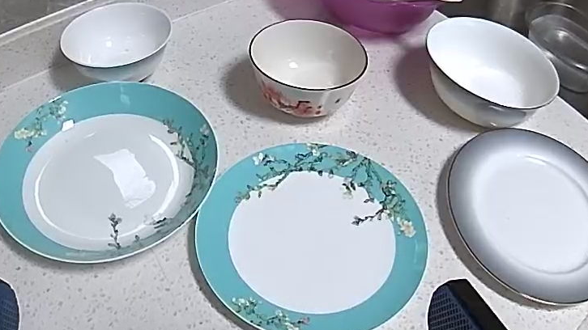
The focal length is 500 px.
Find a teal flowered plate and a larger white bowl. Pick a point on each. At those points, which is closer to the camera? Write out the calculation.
Teal flowered plate: pixel (311, 242), depth ≈ 38.1 cm
Larger white bowl: pixel (487, 69), depth ≈ 52.4 cm
Comparison: 38.1 < 52.4
Closer: teal flowered plate
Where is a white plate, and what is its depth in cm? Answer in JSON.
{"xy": [536, 212], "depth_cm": 39.1}
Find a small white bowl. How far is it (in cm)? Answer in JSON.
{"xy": [311, 66], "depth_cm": 51.7}
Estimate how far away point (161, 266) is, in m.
0.37
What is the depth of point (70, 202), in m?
0.41
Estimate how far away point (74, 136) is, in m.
0.47
